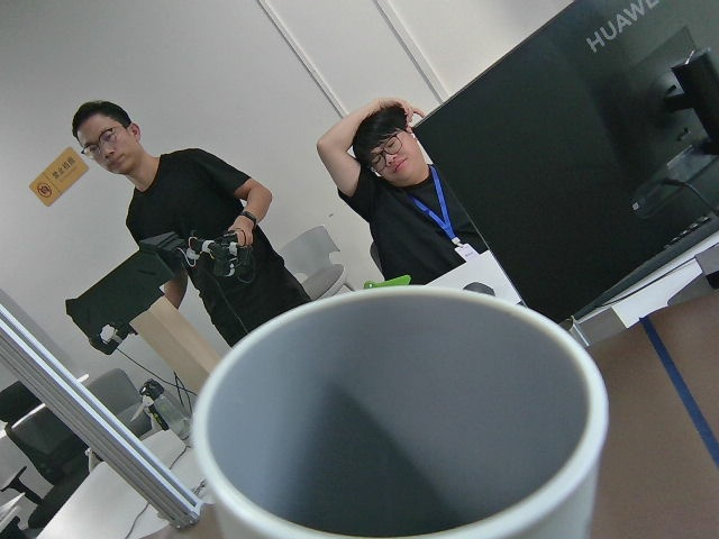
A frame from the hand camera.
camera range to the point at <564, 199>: 24.4 inches
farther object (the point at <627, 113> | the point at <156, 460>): the point at <156, 460>
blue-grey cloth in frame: no
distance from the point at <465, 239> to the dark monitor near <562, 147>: 37.0 inches
